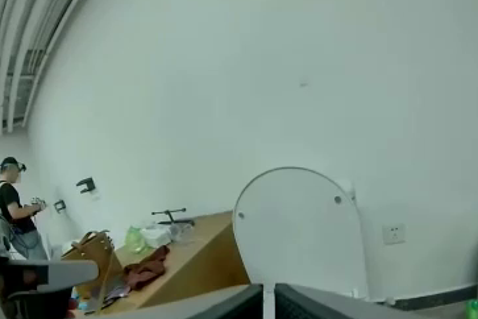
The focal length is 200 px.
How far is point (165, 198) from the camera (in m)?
1.02
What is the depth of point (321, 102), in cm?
63.0
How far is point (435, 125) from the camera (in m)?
0.52
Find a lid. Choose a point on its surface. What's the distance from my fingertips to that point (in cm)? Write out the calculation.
Where the fingertips would meet: pixel (251, 278), depth ≈ 10.7 cm
Lid: pixel (296, 223), depth ≈ 52.0 cm
Ahead = object depth - fingertip depth = 52.0 - 10.7 = 41.3 cm
Right of the fingertips ≈ 9.4 cm
Down from the fingertips ≈ 5.0 cm
Distance = √(ahead² + right² + down²) = √(41.3² + 9.4² + 5.0²) = 42.7 cm
